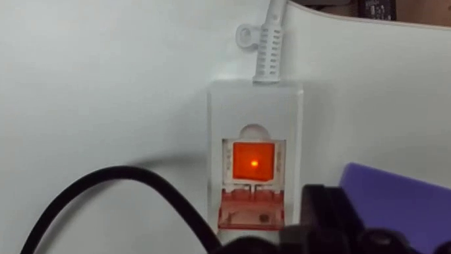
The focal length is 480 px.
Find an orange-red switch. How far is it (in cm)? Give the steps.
Location: (252, 167)
Edge pixels: (233, 161), (274, 162)
Span in the image = sqrt((274 - 233)**2 + (162 - 161)**2) = 41 px
Physical span ~ 2.1 cm
Depth = focal length * physical span / span in the image = 480 * 2.1 / 41 = 24.6 cm
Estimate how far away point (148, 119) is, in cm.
28.5
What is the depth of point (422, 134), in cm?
28.4
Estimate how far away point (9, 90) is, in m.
0.281
